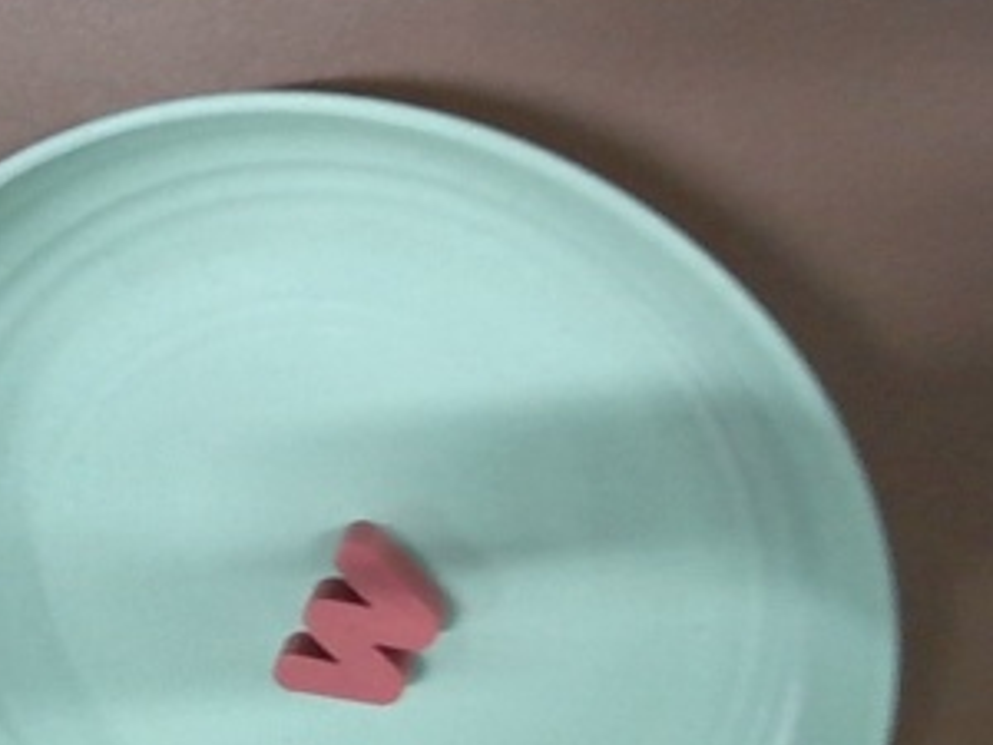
[request] the red lowercase letter, width
(A) 0.023 m (B) 0.034 m
[reply] A
[request] So how far away from us is the green plate in this picture?
(A) 0.348 m (B) 0.241 m (C) 0.726 m (D) 0.503 m
[reply] B
[request] How far is the green plate at pixel (94,392) from the red lowercase letter at pixel (362,620)?
(A) 0.130 m (B) 0.066 m
[reply] B
